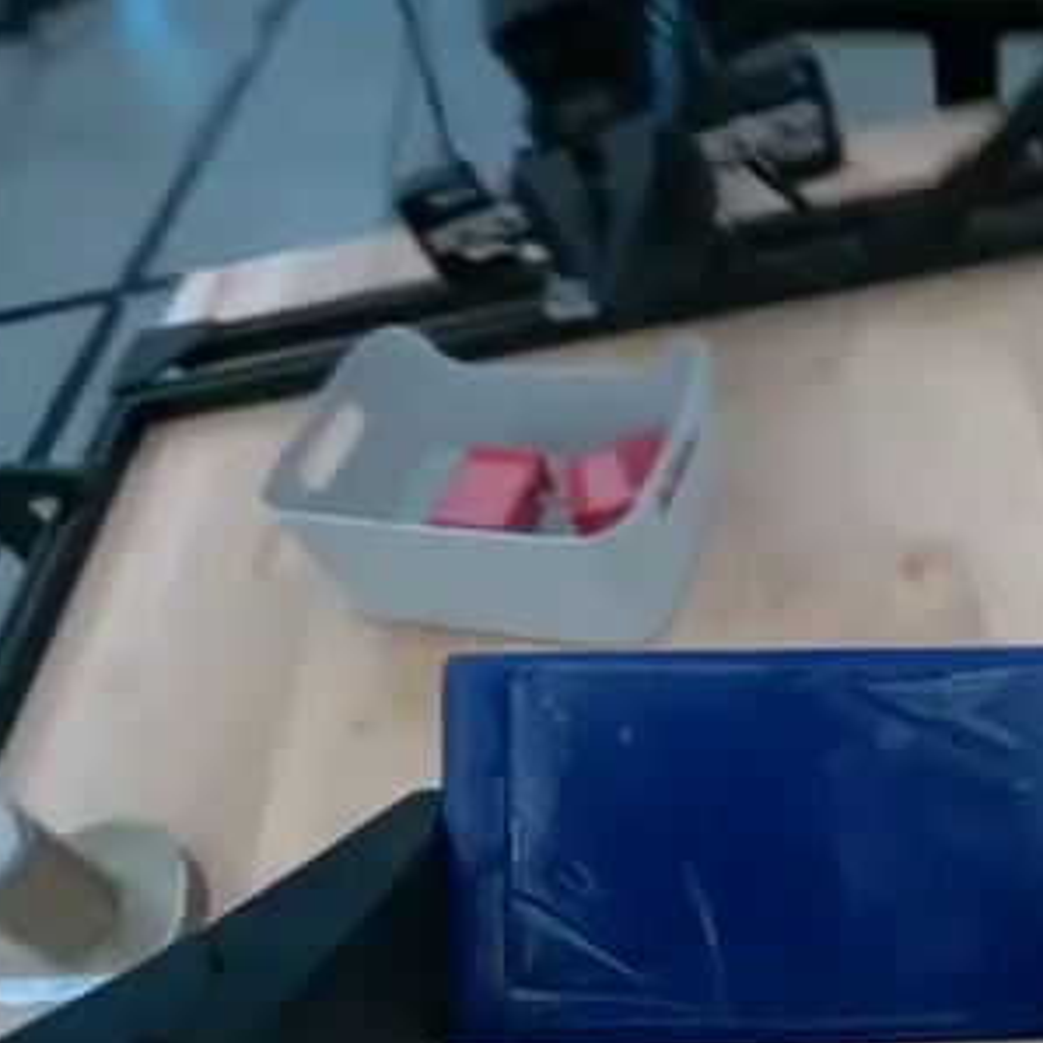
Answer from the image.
<question>With the dark blue block near (799, 845) in the right hand and the white bin near (582, 589) in the left, each pinched across its width, which hand has the larger gap between its fingers, left arm or right arm?</question>
<answer>left arm</answer>
<question>Compared with the white bin near (582, 589), is the dark blue block near (799, 845) the object that calls for a wider grip from the robot hand?</question>
<answer>no</answer>
<question>Is there more horizontal room between the dark blue block near (799, 845) and the right edge of the photo than between it and the left edge?</question>
<answer>no</answer>
